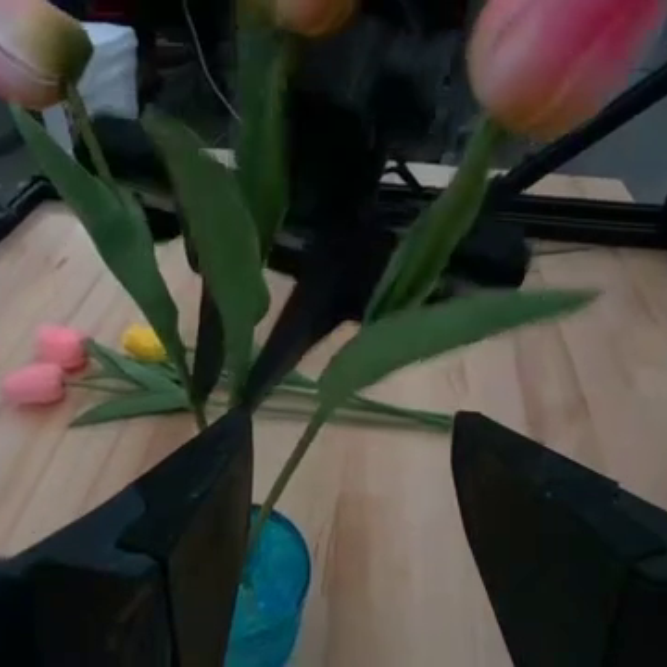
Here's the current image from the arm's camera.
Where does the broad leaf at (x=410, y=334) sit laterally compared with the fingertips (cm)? 1.8 centimeters to the right
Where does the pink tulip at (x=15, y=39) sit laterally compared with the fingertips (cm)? 10.8 centimeters to the left
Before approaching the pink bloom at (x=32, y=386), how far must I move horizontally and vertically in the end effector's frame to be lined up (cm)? 21.4 centimeters to the left, 12.9 centimeters down
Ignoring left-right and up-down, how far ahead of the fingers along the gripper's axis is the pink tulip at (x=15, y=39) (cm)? 12.5 centimeters
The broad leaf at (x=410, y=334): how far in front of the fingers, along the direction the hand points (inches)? 2.3 inches
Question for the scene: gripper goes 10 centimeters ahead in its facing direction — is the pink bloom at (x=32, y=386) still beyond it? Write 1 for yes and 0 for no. 1
